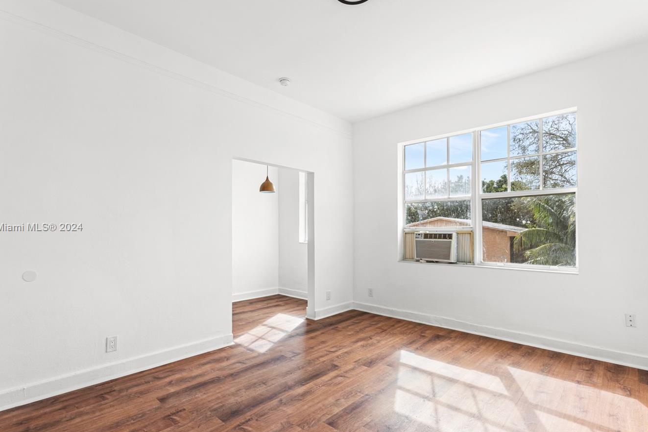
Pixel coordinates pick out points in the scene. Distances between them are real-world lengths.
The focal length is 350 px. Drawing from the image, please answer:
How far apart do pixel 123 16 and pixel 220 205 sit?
1770mm

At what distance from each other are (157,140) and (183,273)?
1256mm

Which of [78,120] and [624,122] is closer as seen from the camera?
[78,120]

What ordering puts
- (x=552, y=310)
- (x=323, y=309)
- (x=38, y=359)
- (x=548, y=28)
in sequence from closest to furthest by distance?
(x=38, y=359)
(x=548, y=28)
(x=552, y=310)
(x=323, y=309)

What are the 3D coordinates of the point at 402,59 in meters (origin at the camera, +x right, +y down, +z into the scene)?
(0.77, -1.52, 3.48)

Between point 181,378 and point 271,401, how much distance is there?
0.87 metres

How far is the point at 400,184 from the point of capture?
4.96m

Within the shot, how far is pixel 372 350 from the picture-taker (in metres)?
3.51

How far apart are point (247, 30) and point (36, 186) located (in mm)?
2021

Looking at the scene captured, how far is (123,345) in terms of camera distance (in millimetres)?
2869

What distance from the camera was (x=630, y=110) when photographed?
3234 mm

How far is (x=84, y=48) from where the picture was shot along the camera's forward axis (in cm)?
276

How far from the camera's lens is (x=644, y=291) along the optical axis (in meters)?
3.10

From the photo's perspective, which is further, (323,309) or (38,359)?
(323,309)

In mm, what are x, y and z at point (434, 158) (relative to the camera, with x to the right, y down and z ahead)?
(1464, -751, 4703)

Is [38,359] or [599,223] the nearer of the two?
[38,359]

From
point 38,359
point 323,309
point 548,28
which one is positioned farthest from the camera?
point 323,309

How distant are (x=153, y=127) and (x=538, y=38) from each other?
348 centimetres

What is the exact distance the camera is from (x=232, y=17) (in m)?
2.80

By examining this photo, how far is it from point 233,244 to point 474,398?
4.39m

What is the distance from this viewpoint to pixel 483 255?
13.8 feet

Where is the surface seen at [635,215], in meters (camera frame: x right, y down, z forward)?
(2.77, 0.00, 3.17)

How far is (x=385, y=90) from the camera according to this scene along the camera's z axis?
421cm
